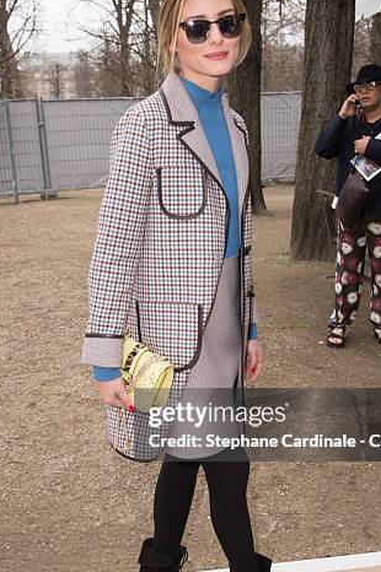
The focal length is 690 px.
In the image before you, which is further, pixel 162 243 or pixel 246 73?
pixel 246 73

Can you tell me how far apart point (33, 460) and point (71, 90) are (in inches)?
1867

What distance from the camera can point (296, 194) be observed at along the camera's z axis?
7.45 meters

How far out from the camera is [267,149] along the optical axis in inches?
695

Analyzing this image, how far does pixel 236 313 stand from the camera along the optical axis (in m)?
2.01

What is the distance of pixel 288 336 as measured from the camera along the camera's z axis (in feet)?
17.4

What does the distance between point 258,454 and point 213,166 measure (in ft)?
7.09

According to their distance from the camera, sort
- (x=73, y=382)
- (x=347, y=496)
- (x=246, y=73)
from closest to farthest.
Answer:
1. (x=347, y=496)
2. (x=73, y=382)
3. (x=246, y=73)

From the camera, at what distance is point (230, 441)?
2032 millimetres

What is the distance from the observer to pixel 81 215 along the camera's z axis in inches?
510

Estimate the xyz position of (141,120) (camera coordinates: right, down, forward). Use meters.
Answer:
(-0.13, -0.43, 1.81)

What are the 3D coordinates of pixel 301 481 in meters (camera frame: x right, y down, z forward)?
(0.54, 0.94, 3.29)

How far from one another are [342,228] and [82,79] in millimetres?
38759

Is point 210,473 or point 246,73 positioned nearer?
point 210,473

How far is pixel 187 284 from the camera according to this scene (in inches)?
72.8

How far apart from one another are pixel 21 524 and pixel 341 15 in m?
5.80

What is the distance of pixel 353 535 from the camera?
9.24 feet

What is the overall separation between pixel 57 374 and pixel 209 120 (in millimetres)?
3193

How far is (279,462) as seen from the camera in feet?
11.5

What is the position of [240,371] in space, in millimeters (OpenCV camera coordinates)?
(150, 257, 2055)

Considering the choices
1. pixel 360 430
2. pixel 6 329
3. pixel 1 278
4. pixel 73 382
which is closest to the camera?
pixel 360 430

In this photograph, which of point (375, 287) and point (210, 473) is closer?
point (210, 473)

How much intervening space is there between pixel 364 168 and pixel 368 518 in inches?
100
